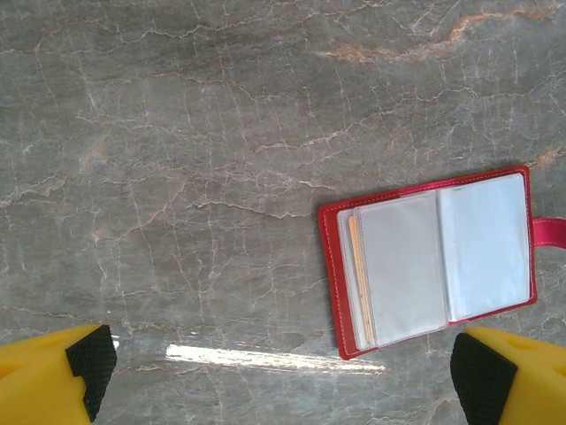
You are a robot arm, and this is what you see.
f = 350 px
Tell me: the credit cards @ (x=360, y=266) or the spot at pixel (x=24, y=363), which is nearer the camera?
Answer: spot at pixel (x=24, y=363)
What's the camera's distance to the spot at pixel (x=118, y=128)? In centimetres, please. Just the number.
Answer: 19.4
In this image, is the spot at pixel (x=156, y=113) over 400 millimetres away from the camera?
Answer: no
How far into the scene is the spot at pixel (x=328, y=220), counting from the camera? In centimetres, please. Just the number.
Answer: 21.7
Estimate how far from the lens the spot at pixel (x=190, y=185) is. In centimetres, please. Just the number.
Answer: 20.5
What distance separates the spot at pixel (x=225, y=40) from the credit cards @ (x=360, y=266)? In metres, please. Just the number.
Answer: 0.159
